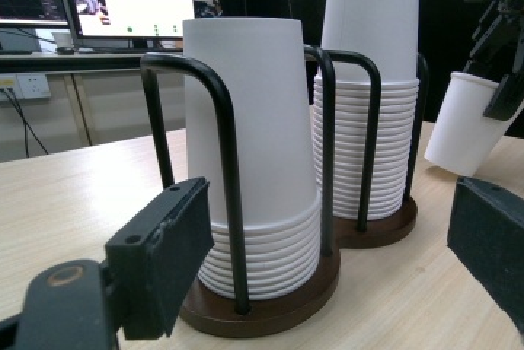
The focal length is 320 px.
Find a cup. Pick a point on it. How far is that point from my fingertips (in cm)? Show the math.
Where the fingertips would meet: at (325, 196), depth ≈ 11.4 cm
Cup: at (466, 134), depth ≈ 30.6 cm
Ahead = object depth − fingertip depth = 30.6 − 11.4 = 19.2 cm
Right of the fingertips ≈ 15.3 cm
Down from the fingertips ≈ -4.7 cm
Straight-line distance = √(ahead² + right² + down²) = √(19.2² + 15.3² + (-4.7)²) = 25.0 cm
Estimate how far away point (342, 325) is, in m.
0.16
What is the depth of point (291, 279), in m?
0.17
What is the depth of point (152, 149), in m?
0.43
